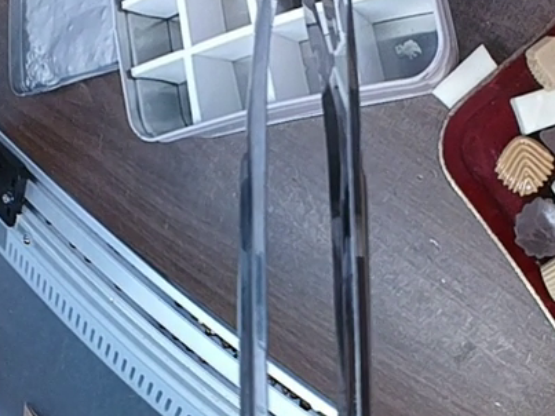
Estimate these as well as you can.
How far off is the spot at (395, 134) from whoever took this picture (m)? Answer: The camera is separated from the spot at (395, 134) by 0.253 m.
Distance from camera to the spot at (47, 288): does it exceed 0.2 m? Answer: Yes.
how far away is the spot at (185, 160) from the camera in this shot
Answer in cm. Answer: Looking through the camera, the spot at (185, 160) is about 32.2 cm away.
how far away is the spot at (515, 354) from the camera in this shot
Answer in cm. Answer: In this image, the depth of the spot at (515, 354) is roughly 24.0 cm.
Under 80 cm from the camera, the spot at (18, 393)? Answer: Yes.
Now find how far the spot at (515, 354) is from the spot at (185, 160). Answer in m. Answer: In the real scene, the spot at (185, 160) and the spot at (515, 354) are separated by 0.249 m, point to point.
